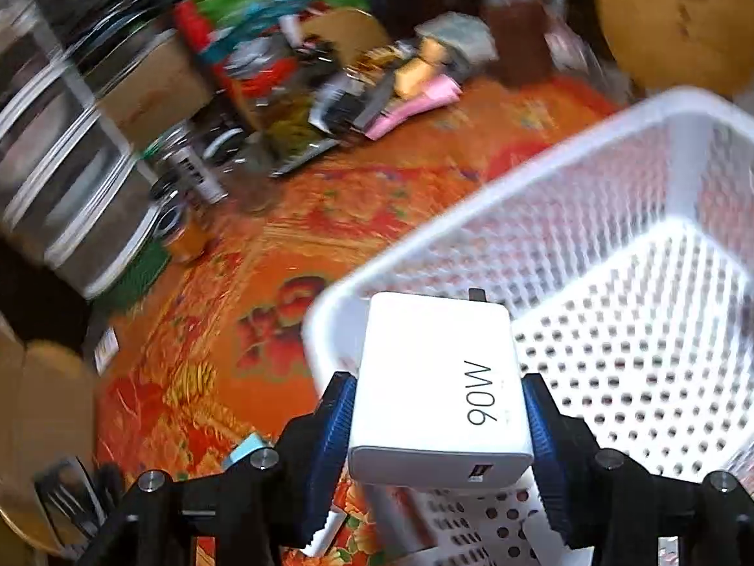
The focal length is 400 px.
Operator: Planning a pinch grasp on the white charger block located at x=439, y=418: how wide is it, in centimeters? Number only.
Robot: 4.6
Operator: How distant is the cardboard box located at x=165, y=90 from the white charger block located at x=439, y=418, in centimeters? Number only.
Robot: 99.3
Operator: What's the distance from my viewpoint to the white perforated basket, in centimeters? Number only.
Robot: 30.4
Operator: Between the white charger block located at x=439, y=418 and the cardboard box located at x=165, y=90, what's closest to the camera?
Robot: white charger block
